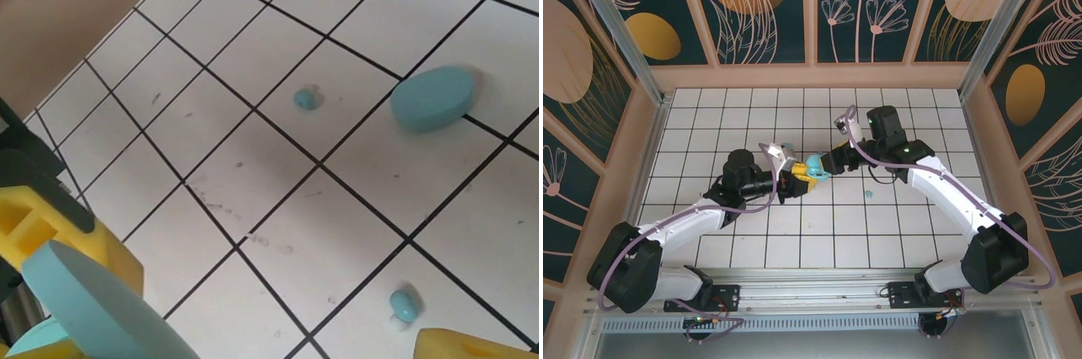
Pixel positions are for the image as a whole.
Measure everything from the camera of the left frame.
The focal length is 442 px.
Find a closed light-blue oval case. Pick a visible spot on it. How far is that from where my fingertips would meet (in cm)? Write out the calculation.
Where the fingertips would meet: pixel (263, 354), depth ~ 9.3 cm
Closed light-blue oval case: pixel (433, 97), depth ~ 32.7 cm
Forward = object depth - fingertip depth = 32.7 - 9.3 = 23.4 cm
Right of the fingertips ~ 13.2 cm
Down from the fingertips ~ -10.5 cm
Straight-line distance = sqrt(forward**2 + right**2 + down**2) = sqrt(23.4**2 + 13.2**2 + (-10.5)**2) = 28.8 cm
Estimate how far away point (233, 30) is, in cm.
49.8
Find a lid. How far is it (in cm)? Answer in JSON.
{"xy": [119, 350], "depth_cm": 7.3}
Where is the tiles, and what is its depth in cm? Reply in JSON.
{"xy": [307, 97], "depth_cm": 39.9}
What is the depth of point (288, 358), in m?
0.32
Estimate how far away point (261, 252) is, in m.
0.36
